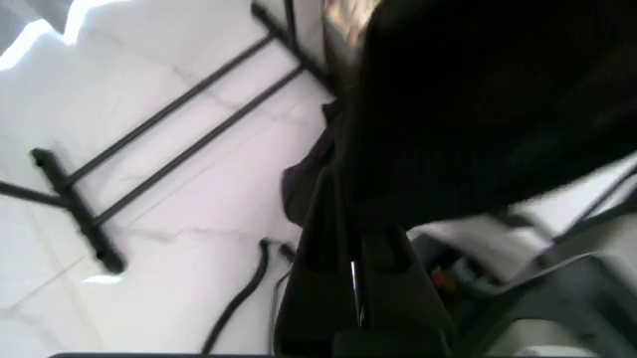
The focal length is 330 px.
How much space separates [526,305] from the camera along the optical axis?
28.3cm

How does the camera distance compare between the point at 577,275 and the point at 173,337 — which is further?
the point at 173,337

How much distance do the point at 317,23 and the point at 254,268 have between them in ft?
2.42

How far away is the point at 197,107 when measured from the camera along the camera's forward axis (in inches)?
35.44

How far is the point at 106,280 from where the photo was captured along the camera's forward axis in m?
0.77

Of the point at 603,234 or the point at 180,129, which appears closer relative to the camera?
the point at 603,234

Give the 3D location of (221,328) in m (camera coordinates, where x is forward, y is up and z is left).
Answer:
(0.745, -0.342, 0.221)

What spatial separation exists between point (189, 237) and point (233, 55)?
536 mm

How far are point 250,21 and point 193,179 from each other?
1.694 ft

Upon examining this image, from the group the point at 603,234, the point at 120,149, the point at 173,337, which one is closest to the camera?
the point at 603,234

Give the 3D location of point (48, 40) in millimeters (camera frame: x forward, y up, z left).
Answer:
(923, 410, 777)

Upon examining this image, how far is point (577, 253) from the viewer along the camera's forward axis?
282 millimetres

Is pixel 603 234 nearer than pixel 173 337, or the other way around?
pixel 603 234

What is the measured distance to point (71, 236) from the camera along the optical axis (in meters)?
0.80

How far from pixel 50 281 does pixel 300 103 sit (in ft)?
2.50

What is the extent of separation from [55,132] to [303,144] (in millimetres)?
674

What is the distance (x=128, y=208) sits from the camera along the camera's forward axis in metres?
0.81

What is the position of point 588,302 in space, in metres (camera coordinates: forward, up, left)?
(0.282, -0.107, -0.239)

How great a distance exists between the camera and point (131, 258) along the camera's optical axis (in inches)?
30.79

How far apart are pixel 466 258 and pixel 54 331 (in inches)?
36.24

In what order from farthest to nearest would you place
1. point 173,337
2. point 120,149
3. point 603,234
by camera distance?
point 120,149 → point 173,337 → point 603,234

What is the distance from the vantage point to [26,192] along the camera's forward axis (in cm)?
66.2

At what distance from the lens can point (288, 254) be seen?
23.50 inches
